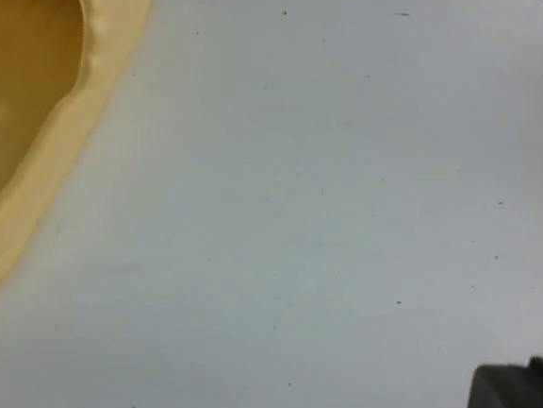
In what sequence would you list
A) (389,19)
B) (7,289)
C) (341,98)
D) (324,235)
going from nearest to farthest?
(7,289)
(324,235)
(341,98)
(389,19)

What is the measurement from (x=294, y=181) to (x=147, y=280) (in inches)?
2.96

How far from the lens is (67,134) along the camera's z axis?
0.868 feet

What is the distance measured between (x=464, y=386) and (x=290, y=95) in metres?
0.139

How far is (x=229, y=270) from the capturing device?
0.270 meters

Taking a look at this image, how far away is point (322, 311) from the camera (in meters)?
0.268

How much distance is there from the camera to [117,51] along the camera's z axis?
30.3cm

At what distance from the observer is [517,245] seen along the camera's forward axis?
31.5 cm

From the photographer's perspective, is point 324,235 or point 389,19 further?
point 389,19

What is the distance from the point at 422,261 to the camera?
29.6 centimetres

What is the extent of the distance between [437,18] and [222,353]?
0.774 ft

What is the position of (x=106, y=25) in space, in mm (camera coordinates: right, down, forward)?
(-55, -59, 280)

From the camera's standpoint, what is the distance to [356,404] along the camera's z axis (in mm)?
246

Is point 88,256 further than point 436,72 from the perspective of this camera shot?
No

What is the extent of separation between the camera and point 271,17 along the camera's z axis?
0.384 meters

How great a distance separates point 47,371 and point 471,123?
212 mm

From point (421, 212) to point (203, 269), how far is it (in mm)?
91

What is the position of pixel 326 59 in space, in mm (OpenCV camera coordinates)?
(23, -62, 370)

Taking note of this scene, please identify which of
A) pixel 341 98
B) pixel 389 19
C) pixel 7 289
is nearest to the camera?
pixel 7 289

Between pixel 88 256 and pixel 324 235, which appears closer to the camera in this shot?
pixel 88 256

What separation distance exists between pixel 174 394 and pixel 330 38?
20.3cm

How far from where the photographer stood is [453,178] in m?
0.333

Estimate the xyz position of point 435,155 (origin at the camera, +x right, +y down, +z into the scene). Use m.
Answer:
(0.063, -0.019, 0.341)
